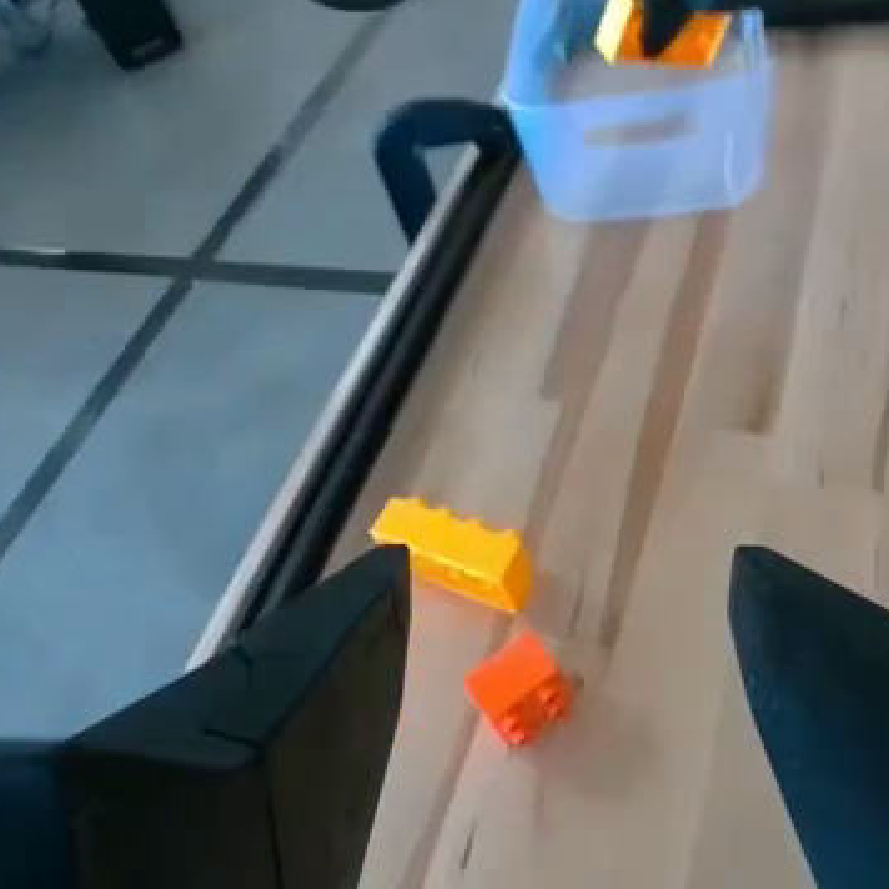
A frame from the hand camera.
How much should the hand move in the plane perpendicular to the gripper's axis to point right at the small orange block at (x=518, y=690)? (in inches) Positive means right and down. -0.3, 4.9
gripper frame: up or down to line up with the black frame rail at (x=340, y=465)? down
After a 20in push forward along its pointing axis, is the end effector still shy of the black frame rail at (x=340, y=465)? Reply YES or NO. NO
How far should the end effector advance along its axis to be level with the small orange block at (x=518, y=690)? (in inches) 5.7
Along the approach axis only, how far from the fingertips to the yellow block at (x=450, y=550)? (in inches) 7.8
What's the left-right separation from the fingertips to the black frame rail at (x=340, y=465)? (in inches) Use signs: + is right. -3.7
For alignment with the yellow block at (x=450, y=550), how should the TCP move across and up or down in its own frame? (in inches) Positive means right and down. -1.4, 3.8
